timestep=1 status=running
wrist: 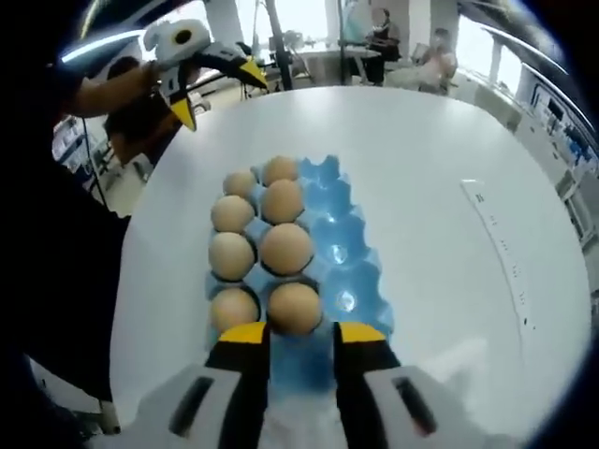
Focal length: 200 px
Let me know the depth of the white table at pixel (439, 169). 24cm
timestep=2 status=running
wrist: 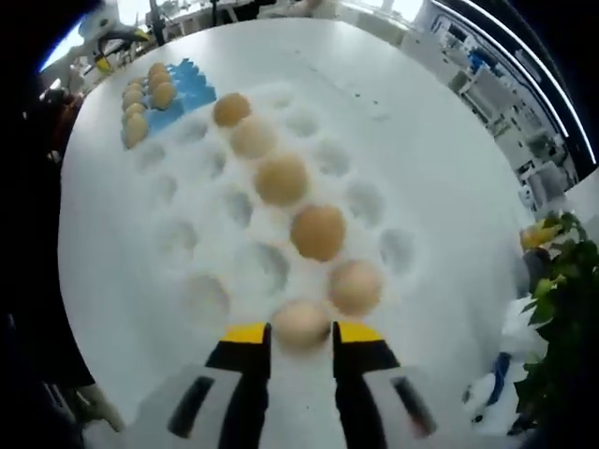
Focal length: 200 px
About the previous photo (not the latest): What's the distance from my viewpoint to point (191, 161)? 32cm
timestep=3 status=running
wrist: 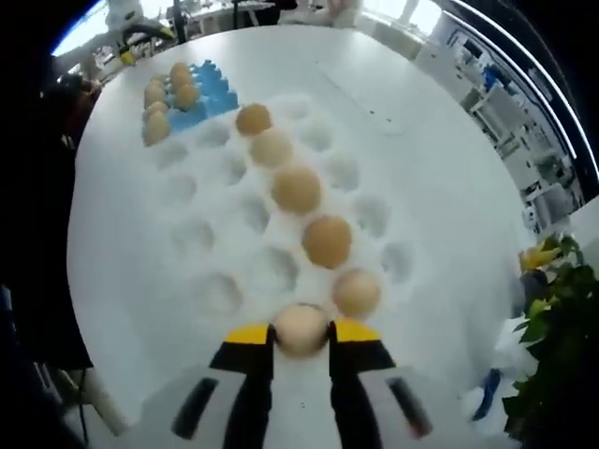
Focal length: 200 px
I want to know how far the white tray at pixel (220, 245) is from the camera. 15cm
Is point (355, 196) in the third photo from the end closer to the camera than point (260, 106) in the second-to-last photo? nope
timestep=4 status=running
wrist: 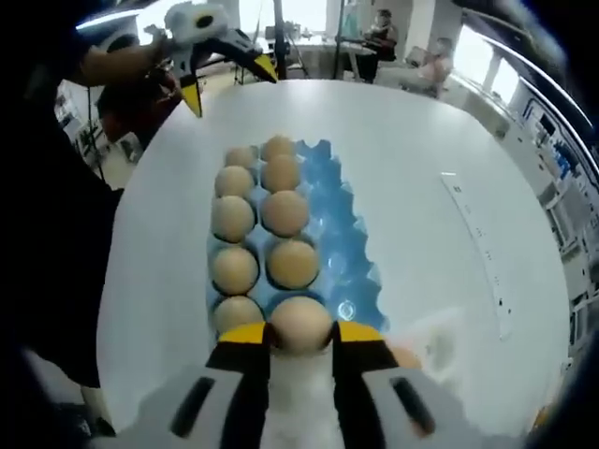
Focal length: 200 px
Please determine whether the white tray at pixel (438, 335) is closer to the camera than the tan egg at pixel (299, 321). nope
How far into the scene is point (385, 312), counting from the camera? 16cm
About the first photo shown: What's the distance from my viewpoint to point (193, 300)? 17cm
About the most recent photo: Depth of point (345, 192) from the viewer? 19cm
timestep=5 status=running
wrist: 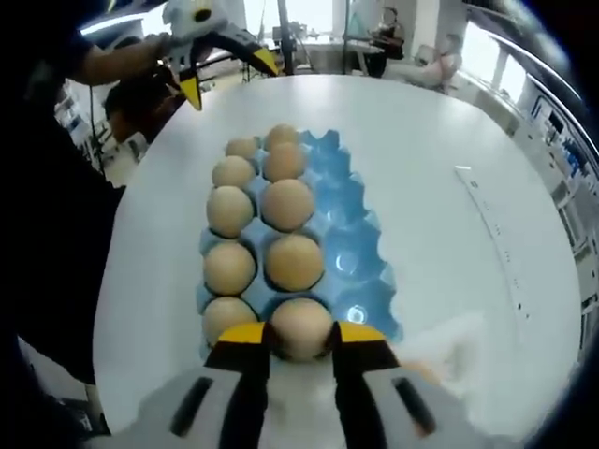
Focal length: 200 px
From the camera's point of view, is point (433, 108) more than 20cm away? yep
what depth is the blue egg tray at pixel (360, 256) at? 15cm
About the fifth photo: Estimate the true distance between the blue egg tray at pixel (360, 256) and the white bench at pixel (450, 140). 35cm
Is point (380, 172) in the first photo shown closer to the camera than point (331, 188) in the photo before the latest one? nope
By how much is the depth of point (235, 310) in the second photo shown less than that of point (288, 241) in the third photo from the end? 3cm
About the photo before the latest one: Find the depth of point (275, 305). 14cm
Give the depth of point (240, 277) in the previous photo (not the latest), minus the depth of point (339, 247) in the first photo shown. -3cm
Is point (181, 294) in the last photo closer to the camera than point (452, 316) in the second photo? yep
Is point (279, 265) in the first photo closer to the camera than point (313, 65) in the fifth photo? yep
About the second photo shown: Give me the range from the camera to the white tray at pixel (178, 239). 13cm
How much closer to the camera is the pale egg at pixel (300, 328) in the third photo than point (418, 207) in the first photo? 11cm
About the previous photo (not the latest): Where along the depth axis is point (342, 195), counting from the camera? 19cm
